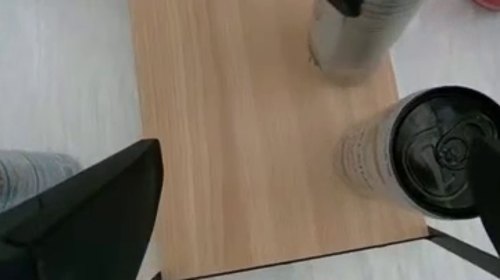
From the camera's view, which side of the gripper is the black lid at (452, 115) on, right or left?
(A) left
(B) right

B

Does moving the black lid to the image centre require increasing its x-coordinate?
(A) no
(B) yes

A

